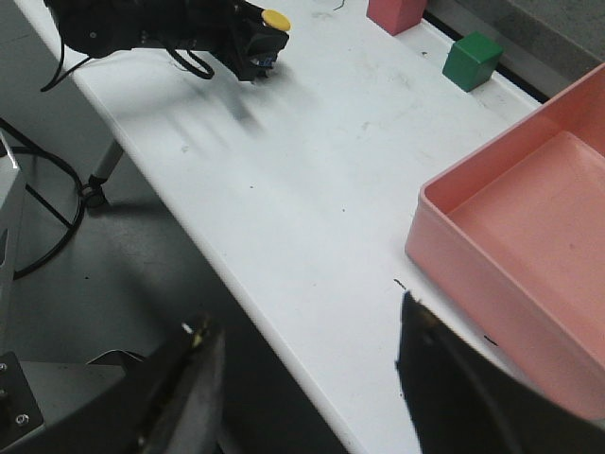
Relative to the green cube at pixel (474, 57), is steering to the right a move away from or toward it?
Toward

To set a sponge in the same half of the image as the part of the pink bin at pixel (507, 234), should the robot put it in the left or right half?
Right

